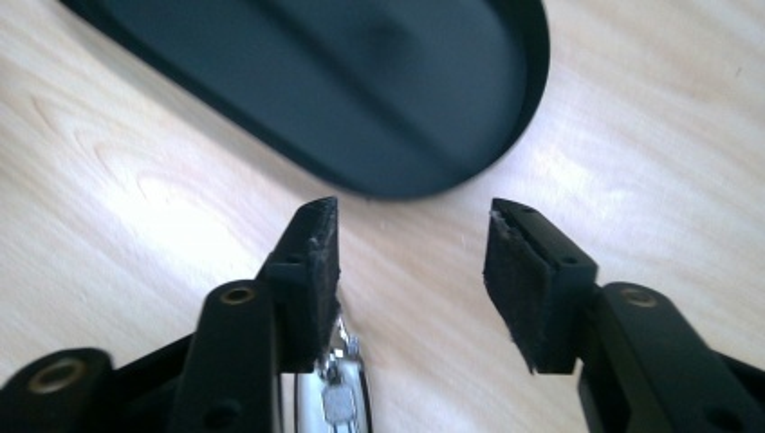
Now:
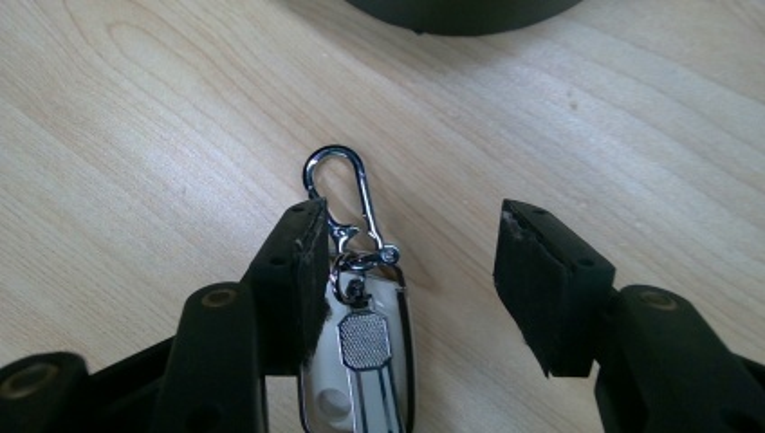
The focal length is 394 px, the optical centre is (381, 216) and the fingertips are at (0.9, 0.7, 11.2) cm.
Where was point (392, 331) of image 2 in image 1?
[356, 396]
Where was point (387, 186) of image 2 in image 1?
[351, 301]
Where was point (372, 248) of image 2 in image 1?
[342, 345]
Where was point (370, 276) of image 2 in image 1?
[342, 362]
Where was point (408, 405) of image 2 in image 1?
[368, 432]
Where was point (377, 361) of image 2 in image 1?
[347, 416]
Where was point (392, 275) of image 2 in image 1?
[356, 359]
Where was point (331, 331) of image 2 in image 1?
[316, 396]
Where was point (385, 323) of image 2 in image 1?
[351, 392]
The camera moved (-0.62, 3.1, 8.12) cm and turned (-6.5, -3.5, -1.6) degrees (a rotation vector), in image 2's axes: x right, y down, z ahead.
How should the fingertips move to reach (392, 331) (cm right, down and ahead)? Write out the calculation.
In image 1: (356, 396)
Lens distortion: small, but the point shifts too little to triangulate reliably
Depth by eye ≈ 12.6 cm
Right of the camera = (x - centre x) × depth / focal length = (392 - 381) × 12.6 / 394 = 0.4 cm
Down from the camera = (y - centre y) × depth / focal length = (331 - 216) × 12.6 / 394 = 3.7 cm
From the fingertips = (right, down, depth) - fingertips = (0.4, 3.7, 12.6) - (0.9, 0.7, 11.2) = (-0.5, 3.0, 1.4) cm
Is that point where the fingertips would close? no
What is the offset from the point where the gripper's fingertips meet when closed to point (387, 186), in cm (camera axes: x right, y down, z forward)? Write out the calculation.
In image 1: (351, 301)
Lens distortion: small
Without the rotation = (351, 301) rotated by (6.5, 3.5, 1.6) degrees = (374, 254)
Disparity in y = 254 - 186 = 68 px
Pixels from centre = 254 - 216 = 38 px
Depth = (focal length × move down - pixels from centre × move ahead) / disparity = (394 × 3.1 - 38 × 8.12) / 68 = (1221.4 - 308.56) / 68 = 912.84 / 68 = 13.4 cm
Right of the camera = (x - centre x) × depth / focal length = (387 - 381) × 13.4 / 394 = 0.2 cm
Down from the camera = (y - centre y) × depth / focal length = (186 - 216) × 13.4 / 394 = -1.0 cm
From the fingertips = (right, down, depth) - fingertips = (0.2, -1.0, 13.4) - (0.9, 0.7, 11.2) = (-0.7, -1.7, 2.2) cm
Is that point where the fingertips would close? no
